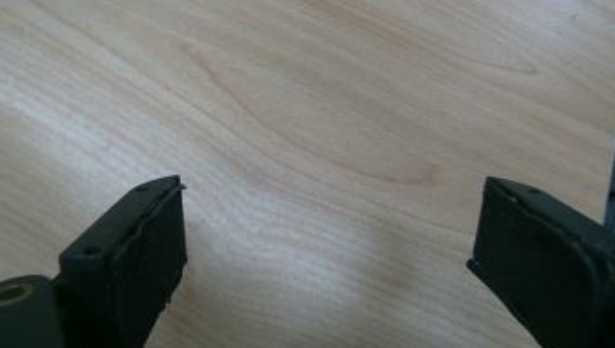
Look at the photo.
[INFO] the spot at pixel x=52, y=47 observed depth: 4.9 inches
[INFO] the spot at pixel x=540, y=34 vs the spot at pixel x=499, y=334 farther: The spot at pixel x=540, y=34
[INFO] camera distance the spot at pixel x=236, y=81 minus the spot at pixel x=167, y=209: 2.0 inches
